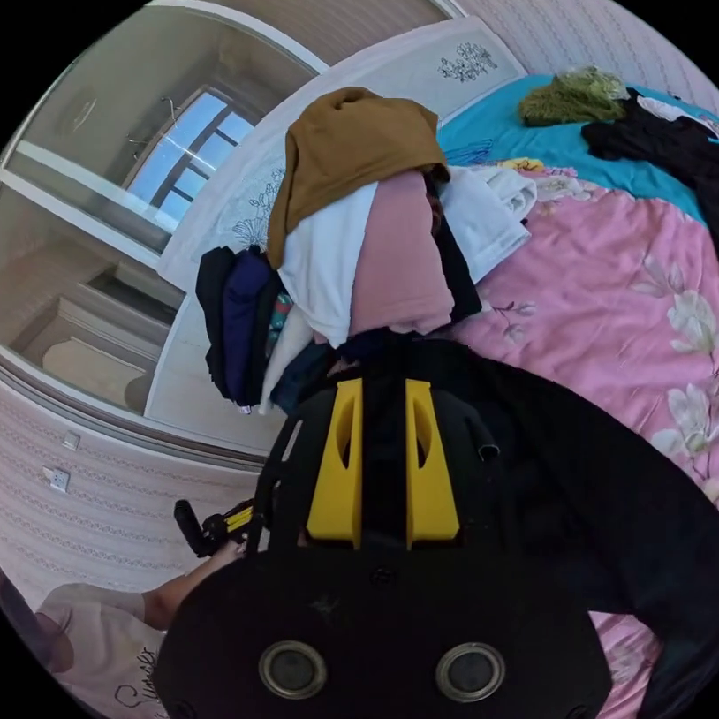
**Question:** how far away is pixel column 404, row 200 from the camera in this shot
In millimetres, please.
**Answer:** 234 millimetres

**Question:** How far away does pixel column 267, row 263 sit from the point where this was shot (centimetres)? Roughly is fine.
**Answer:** 44 centimetres

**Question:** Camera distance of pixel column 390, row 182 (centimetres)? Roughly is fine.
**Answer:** 23 centimetres

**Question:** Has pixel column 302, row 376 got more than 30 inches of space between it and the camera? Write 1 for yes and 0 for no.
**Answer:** 0

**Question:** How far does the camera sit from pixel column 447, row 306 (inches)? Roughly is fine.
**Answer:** 10 inches

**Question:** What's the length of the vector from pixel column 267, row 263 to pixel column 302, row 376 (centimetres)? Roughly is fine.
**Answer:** 25 centimetres

